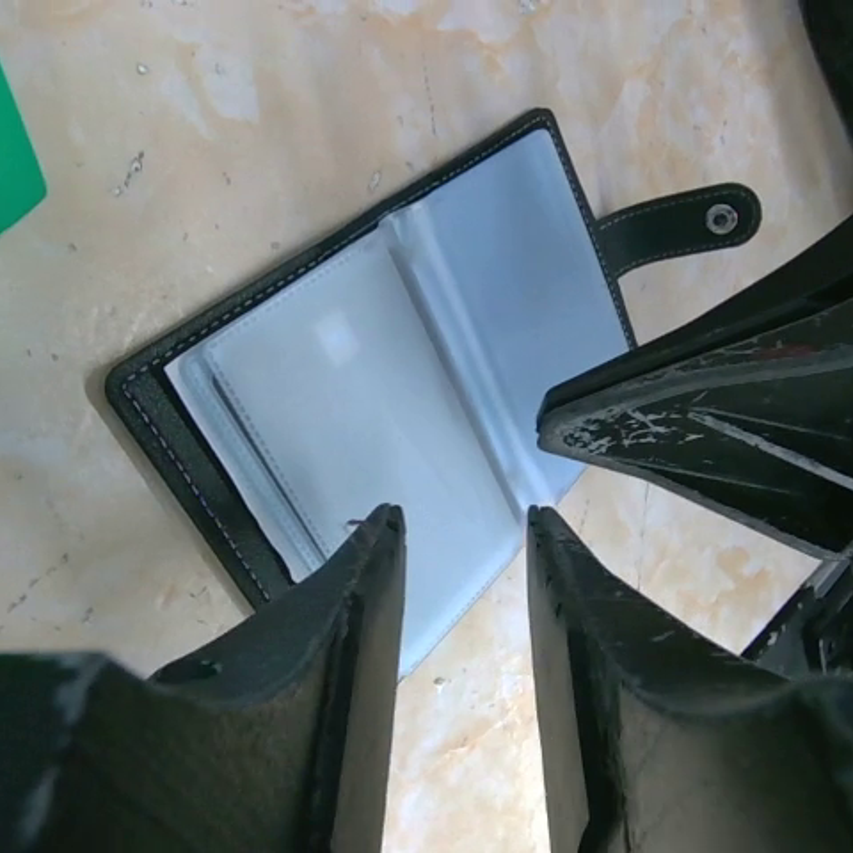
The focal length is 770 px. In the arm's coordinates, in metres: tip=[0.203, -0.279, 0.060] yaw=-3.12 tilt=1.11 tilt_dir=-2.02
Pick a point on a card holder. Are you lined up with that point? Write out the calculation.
Card holder: pixel (338, 398)
Going straight down, the gripper lands at: (325, 514)
Error right in the image: about -0.004 m
Error up in the image: about 0.026 m
Image right, in the arm's axes = (cos(yaw), sin(yaw)) = (cos(-3.12), sin(-3.12)) = (-1.000, -0.022)
Image up, in the arm's axes = (-sin(yaw), cos(yaw)) = (0.022, -1.000)
Move = error right * image right + error up * image up = -0.004 * (-1.000, -0.022) + 0.026 * (0.022, -1.000) = (0.005, -0.026) m
Target = tip + move = (0.203, -0.279) + (0.005, -0.026) = (0.208, -0.305) m
Length of the move = sqrt(0.005^2 + (-0.026)^2) = 0.026 m
Lined up (within 0.02 m)? 0.026 >= 0.02, so no
